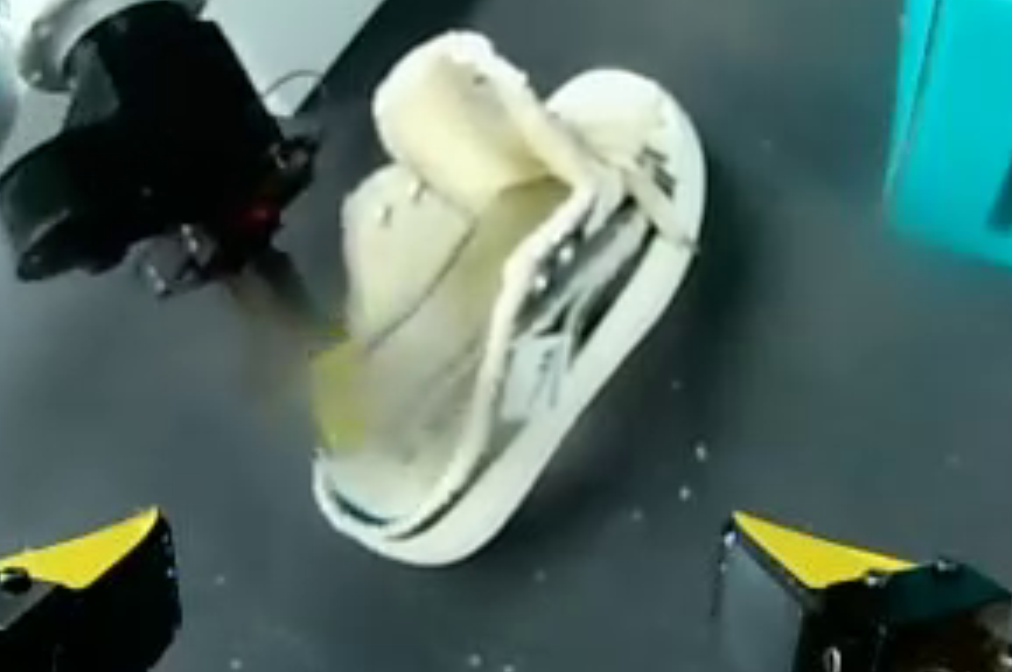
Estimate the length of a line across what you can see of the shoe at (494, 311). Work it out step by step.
Actual size: about 12.9 cm
Opposite edges: (349, 276), (634, 346)
Size in the image = sqrt((634 - 349)^2 + (346 - 276)^2) = 293 px
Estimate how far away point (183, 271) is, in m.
0.286
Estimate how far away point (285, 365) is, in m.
0.388
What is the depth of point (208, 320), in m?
0.424
